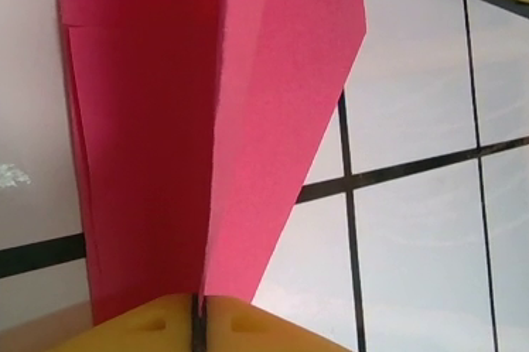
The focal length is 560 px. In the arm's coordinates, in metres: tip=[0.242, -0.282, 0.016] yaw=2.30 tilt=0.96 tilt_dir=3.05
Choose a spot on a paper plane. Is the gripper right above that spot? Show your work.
Paper plane: pixel (152, 61)
Going straight down, the gripper lands at: (164, 316)
Gap right in the picture: about -0.008 m
Gap up in the picture: about 0.043 m
Picture right, in the arm's axes = (cos(yaw), sin(yaw)) = (cos(2.30), sin(2.30)) = (-0.666, 0.746)
Picture up, in the arm's axes = (-sin(yaw), cos(yaw)) = (-0.746, -0.666)
Move = gap right * picture right + gap up * picture up = -0.008 * (-0.666, 0.746) + 0.043 * (-0.746, -0.666) = (-0.027, -0.035) m
Goal = tip + move = (0.242, -0.282) + (-0.027, -0.035) = (0.215, -0.317) m
Length of the move = sqrt((-0.027)^2 + (-0.035)^2) = 0.044 m
Lined up (within 0.02 m)? 0.044 >= 0.02, so no
